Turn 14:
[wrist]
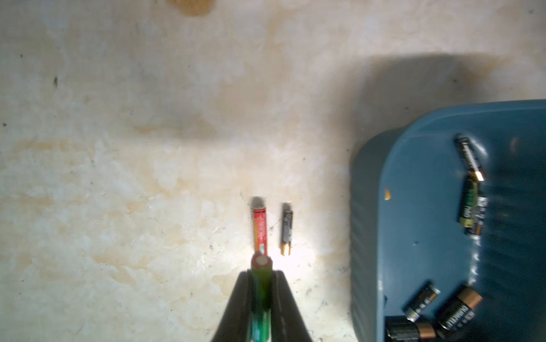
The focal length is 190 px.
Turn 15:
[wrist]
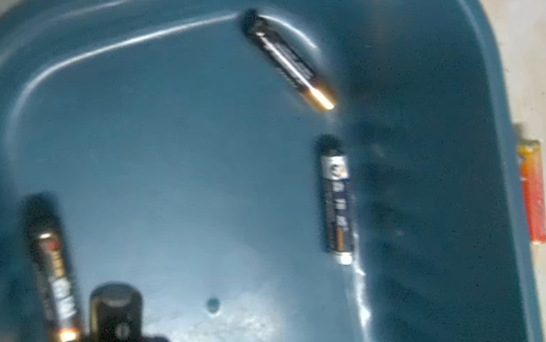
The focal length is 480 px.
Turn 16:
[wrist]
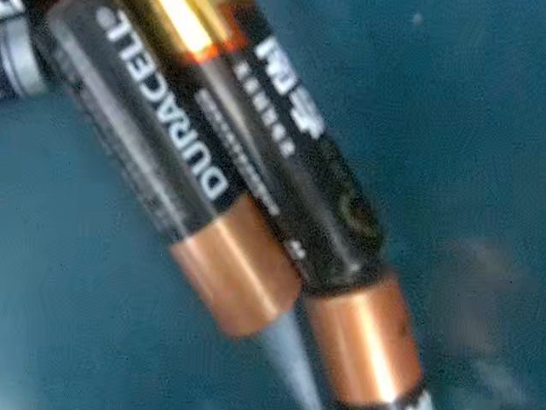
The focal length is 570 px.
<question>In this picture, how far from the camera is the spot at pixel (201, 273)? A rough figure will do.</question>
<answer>8cm</answer>
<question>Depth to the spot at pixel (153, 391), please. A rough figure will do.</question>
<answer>9cm</answer>
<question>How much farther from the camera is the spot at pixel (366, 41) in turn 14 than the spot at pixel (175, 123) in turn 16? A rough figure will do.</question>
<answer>10cm</answer>
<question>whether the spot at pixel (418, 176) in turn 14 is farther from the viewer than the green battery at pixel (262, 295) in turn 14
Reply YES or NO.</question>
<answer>YES</answer>
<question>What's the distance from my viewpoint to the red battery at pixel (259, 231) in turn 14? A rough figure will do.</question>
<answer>18cm</answer>
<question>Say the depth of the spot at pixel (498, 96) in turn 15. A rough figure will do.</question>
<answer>15cm</answer>
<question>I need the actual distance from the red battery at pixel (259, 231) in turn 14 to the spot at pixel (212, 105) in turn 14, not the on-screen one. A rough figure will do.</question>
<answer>12cm</answer>
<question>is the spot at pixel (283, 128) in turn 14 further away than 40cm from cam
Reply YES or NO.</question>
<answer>NO</answer>
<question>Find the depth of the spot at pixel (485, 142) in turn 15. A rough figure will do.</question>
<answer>16cm</answer>
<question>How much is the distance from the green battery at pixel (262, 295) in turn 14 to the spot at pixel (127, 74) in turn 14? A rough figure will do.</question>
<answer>21cm</answer>
